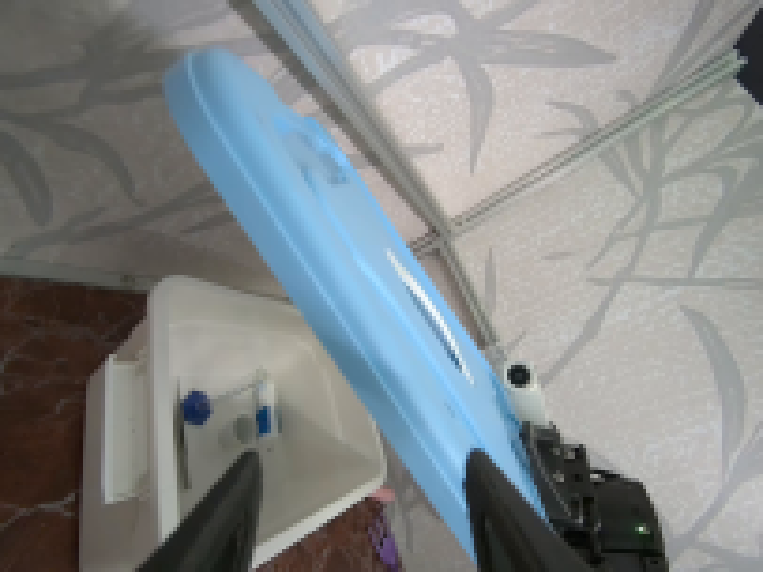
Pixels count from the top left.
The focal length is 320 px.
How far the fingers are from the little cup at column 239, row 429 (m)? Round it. roughly 0.45 m
